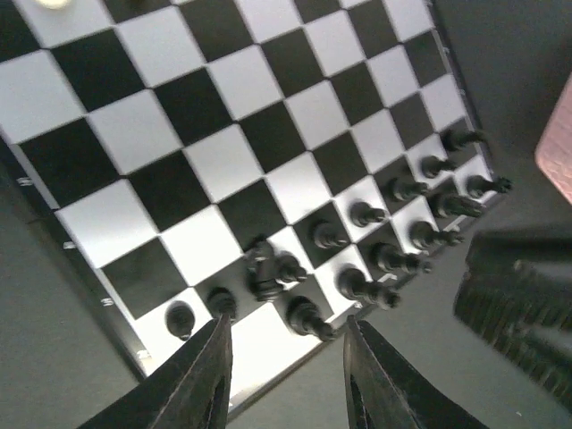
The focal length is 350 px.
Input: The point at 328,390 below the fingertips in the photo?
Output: Yes.
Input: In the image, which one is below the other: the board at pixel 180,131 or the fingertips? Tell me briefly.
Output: In the image, the fingertips are below the board at pixel 180,131.
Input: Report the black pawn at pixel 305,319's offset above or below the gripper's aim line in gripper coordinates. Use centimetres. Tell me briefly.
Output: It's 6.3 cm down in the gripper's frame.
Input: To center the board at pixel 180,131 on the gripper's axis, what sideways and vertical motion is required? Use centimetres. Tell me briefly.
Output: Go 5.6 cm left and 3.4 cm up.
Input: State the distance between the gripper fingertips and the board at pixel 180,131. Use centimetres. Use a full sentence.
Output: The board at pixel 180,131 is located 12.3 cm from the end effector's fingertips.
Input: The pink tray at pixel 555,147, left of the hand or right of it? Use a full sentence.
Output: To line up with the pink tray at pixel 555,147, the gripper must shift right.
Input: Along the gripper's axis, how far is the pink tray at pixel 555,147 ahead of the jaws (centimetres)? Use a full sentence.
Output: Moving straight along its axis, the tool tip reaches the level of the pink tray at pixel 555,147 after 22.2 cm.
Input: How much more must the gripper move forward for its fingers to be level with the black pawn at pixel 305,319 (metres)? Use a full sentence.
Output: The fingertips would come level with the black pawn at pixel 305,319 after a forward move of 0.077 m.
